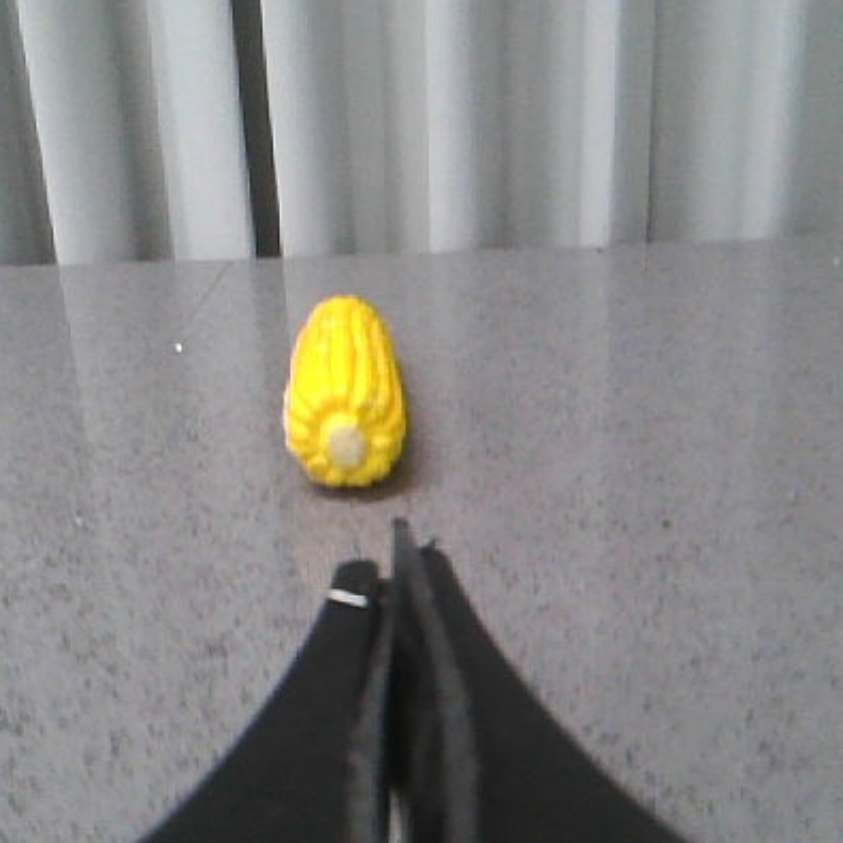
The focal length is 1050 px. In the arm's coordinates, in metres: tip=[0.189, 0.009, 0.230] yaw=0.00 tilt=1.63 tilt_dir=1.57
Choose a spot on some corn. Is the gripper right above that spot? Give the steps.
Corn: at (344, 393)
Where the gripper would land: below the image
Error right in the image ≈ -0.025 m
Error up in the image ≈ 0.279 m
Image right, in the arm's axes = (cos(yaw), sin(yaw)) = (cos(0.00), sin(0.00)) = (1.000, 0.000)
Image up, in the arm's axes = (-sin(yaw), cos(yaw)) = (0.000, 1.000)
Move = error right × image right + error up × image up = -0.025 × (1.000, 0.000) + 0.279 × (0.000, 1.000) = (-0.025, 0.279) m
Goal = tip + move = (0.189, 0.009) + (-0.025, 0.279) = (0.164, 0.288) m
Distance to move = √((-0.025)² + 0.279²) = 0.280 m
Lined up (within 0.02 m)? 0.280 ≥ 0.02, so no
